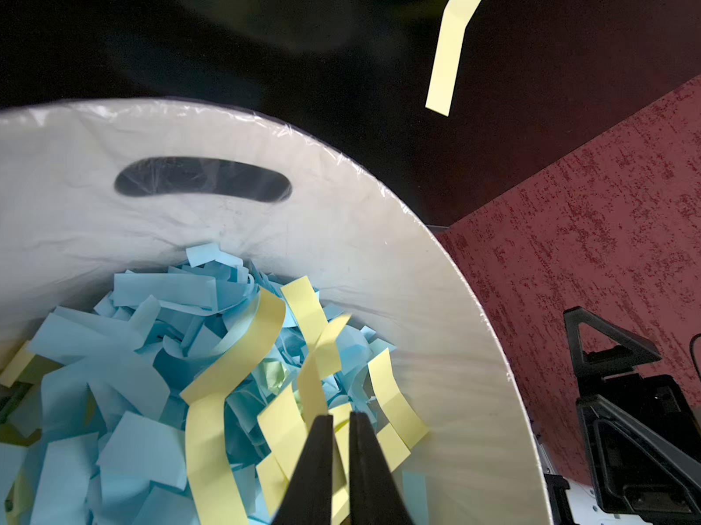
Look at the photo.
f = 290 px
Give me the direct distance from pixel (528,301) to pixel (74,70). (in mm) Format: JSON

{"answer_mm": 811}

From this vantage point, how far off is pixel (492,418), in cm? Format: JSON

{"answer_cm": 17.9}

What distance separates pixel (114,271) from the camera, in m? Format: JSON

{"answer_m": 0.173}

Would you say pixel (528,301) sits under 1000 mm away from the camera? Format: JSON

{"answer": true}

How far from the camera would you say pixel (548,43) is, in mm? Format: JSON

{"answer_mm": 198}

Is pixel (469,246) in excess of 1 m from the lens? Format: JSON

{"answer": false}

